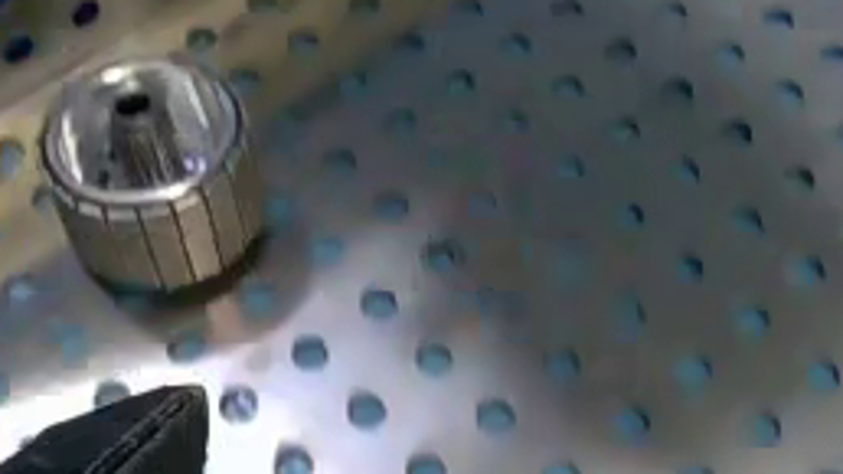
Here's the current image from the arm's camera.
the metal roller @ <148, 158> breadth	1.3 inches
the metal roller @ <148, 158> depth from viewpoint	8.3 inches
